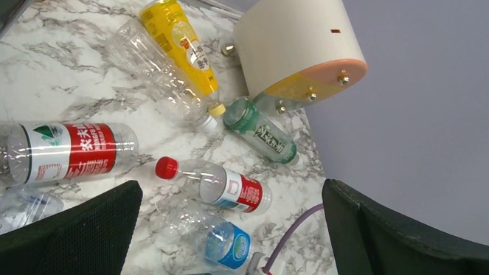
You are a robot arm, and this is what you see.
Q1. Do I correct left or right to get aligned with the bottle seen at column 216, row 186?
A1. left

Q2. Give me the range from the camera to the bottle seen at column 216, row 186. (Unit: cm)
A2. 50.5 centimeters

